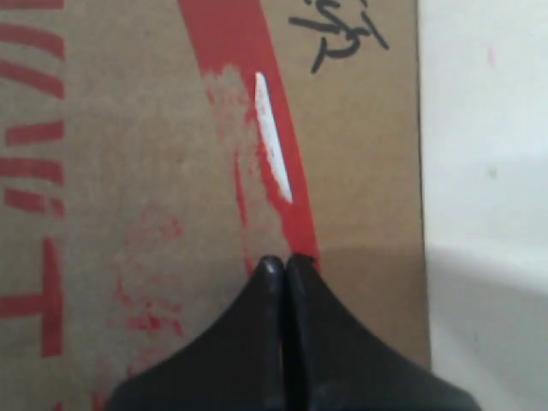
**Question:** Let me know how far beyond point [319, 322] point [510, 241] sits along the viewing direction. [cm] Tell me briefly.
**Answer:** 3.9 centimeters farther.

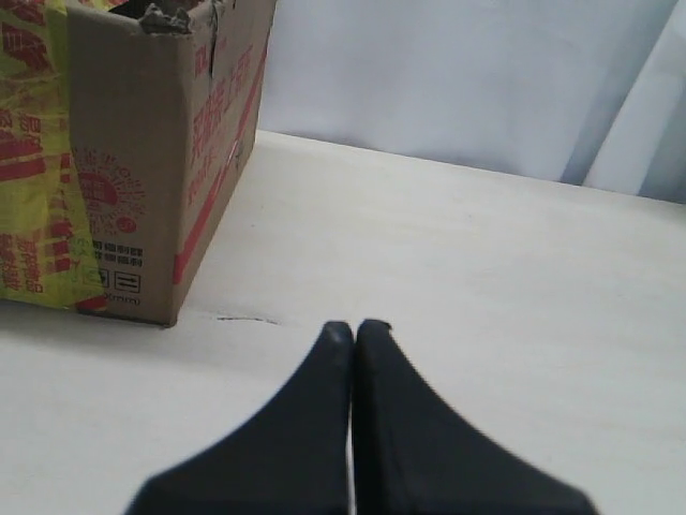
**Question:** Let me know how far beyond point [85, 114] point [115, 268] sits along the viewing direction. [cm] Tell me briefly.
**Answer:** 5.9 centimeters farther.

